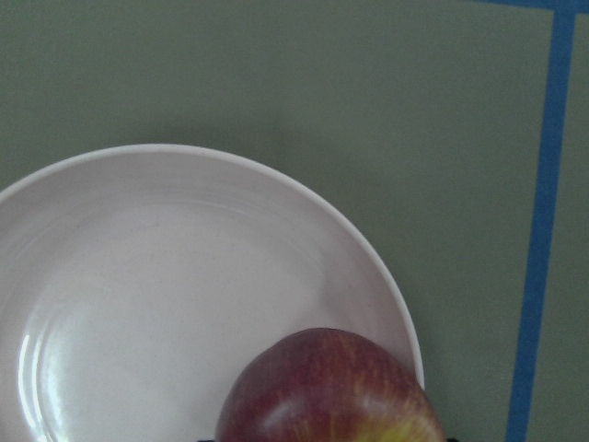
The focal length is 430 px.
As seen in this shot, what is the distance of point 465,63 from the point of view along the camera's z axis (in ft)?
0.61

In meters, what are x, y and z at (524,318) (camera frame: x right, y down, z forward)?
(0.106, 0.044, 0.197)

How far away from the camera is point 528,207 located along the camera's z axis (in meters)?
0.19

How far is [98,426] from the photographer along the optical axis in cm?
18.8

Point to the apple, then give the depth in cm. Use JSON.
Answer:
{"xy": [331, 390], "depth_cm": 13.7}

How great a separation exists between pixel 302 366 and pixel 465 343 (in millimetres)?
93

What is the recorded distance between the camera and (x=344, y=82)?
0.18m

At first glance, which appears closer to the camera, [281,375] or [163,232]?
[281,375]

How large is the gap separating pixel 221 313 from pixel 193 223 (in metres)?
0.04

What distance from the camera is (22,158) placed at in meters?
0.18

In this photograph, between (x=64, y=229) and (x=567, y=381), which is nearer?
(x=64, y=229)

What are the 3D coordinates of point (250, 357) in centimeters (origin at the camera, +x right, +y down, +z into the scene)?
(-1.9, 5.9, 18.8)

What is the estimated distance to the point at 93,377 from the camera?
0.19 metres

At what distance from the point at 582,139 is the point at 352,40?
0.11 m

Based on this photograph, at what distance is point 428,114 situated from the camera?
0.19 metres

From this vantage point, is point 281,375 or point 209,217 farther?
point 209,217

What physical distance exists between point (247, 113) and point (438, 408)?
0.527ft

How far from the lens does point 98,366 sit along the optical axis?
186 mm
